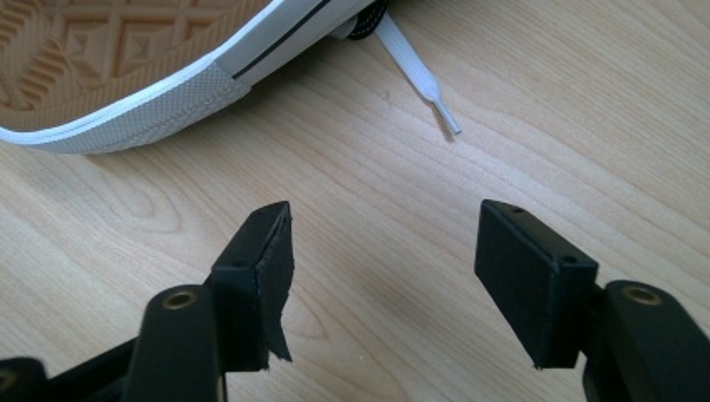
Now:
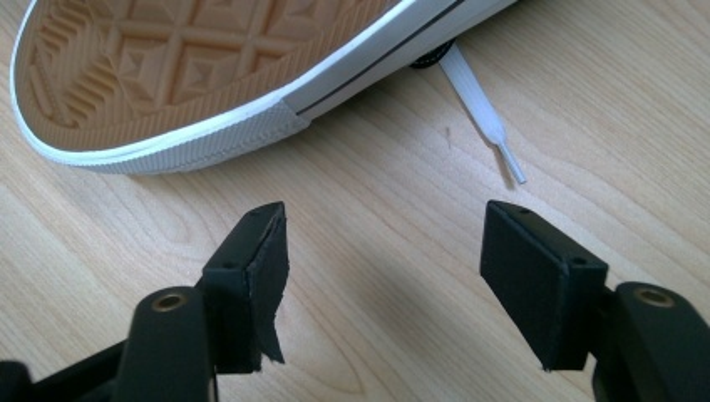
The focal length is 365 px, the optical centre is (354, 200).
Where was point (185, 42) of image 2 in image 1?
[124, 20]
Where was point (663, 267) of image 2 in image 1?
[592, 197]
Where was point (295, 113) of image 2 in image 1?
[231, 76]
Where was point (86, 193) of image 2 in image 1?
[52, 180]
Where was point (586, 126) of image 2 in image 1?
[514, 78]
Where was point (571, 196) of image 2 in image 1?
[505, 142]
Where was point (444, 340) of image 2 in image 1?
[397, 282]
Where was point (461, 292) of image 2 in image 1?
[410, 237]
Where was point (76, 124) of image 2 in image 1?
[31, 106]
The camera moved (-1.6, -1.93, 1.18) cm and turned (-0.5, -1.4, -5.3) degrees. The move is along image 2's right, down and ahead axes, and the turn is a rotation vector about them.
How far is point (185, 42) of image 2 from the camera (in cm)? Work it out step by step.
Same point in image 1: (124, 20)
Lens distortion: small
With the camera's turn undone = (124, 20) rotated by (0.5, 1.4, 5.3) degrees = (153, -1)
Shift in y = -1 − 42 = -43 px
Pixels from centre = -1 − 200 = -201 px
Depth = (focal length × move down − pixels from centre × move ahead) / shift = (365 × (-1.93) − (-201) × 1.18) / (-43) = (-704.45 − (-237.18)) / (-43) = -467.27 / (-43) = 10.9 cm
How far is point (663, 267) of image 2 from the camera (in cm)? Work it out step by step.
Same point in image 1: (592, 197)
Lens distortion: small
With the camera's turn undone = (592, 197) rotated by (0.5, 1.4, 5.3) degrees = (604, 217)
Shift in x = 604 − 663 = -59 px
Pixels from centre = 604 − 354 = 250 px
Depth = (focal length × move right − pixels from centre × move ahead) / shift = (365 × (-1.6) − 250 × 1.18) / (-59) = (-584 − 295) / (-59) = -879 / (-59) = 14.9 cm
